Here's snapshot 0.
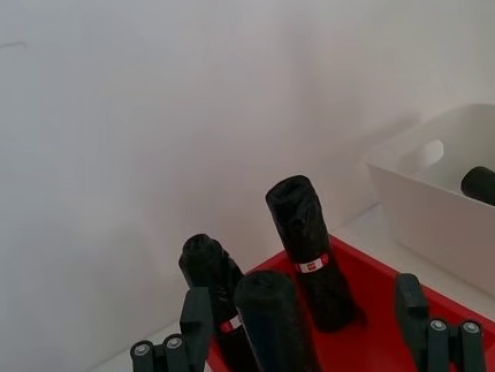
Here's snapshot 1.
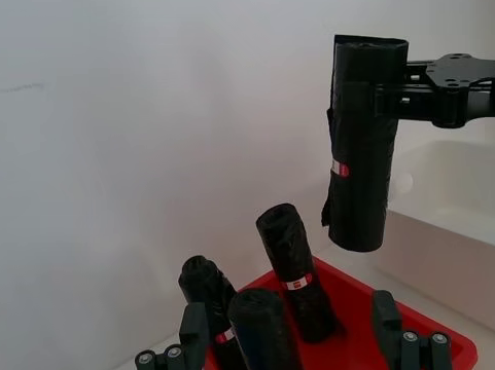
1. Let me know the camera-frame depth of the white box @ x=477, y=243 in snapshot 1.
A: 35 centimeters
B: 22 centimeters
A: 35 centimeters
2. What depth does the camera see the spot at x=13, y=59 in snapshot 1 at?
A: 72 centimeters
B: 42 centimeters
B: 42 centimeters
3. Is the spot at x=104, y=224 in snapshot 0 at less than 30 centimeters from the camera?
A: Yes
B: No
B: No
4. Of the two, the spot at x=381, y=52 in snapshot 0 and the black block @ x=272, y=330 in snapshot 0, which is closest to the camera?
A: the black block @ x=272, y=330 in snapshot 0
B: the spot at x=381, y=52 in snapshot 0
A: the black block @ x=272, y=330 in snapshot 0
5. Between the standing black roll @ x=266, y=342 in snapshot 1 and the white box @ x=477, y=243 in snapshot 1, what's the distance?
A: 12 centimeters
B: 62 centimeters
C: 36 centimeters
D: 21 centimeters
D: 21 centimeters
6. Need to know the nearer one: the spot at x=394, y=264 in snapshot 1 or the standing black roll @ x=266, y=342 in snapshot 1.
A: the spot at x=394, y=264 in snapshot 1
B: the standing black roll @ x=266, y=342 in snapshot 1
B: the standing black roll @ x=266, y=342 in snapshot 1
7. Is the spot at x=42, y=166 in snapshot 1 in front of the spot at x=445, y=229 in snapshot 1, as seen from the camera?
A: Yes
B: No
B: No
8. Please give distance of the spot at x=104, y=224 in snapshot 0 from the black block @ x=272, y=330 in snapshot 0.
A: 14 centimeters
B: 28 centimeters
B: 28 centimeters
